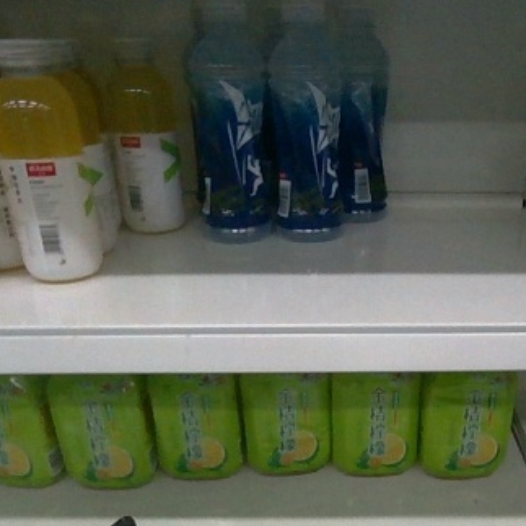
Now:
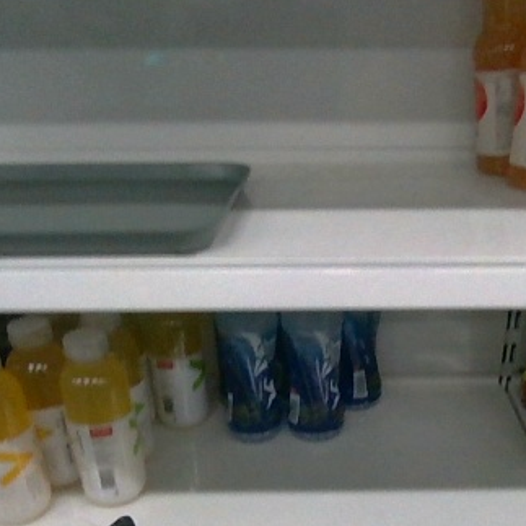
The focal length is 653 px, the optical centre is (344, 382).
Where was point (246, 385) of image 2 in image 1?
[226, 159]
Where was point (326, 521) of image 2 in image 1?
[321, 295]
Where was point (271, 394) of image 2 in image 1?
[256, 179]
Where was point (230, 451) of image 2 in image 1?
[207, 248]
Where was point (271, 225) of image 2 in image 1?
out of view
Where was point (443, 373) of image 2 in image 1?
[459, 193]
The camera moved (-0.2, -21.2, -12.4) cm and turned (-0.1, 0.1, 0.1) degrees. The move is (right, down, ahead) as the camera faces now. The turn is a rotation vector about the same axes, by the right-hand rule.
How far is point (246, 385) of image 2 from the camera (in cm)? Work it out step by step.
In image 1: (226, 159)
Lens distortion: small
Without the rotation = (226, 159) rotated by (0.1, -0.1, -0.1) degrees = (224, 158)
Disparity in y = 158 - 385 = -227 px
Pixels from centre = 158 - 382 = -224 px
Depth = (focal length * move down - pixels from centre * move ahead) / disparity = (653 * (-21.2) - (-224) * (-12.4)) / (-227) = (-13843.6 - 2777.6) / (-227) = -16621.2 / (-227) = 73.2 cm
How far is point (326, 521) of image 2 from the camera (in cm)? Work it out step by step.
In image 1: (321, 295)
Lens distortion: small
Without the rotation = (321, 295) rotated by (0.1, -0.1, -0.1) degrees = (320, 294)
Disparity in y = 294 - 521 = -227 px
Pixels from centre = 294 - 382 = -88 px
Depth = (focal length * move down - pixels from centre * move ahead) / disparity = (653 * (-21.2) - (-88) * (-12.4)) / (-227) = (-13843.6 - 1091.2) / (-227) = -14934.8 / (-227) = 65.8 cm
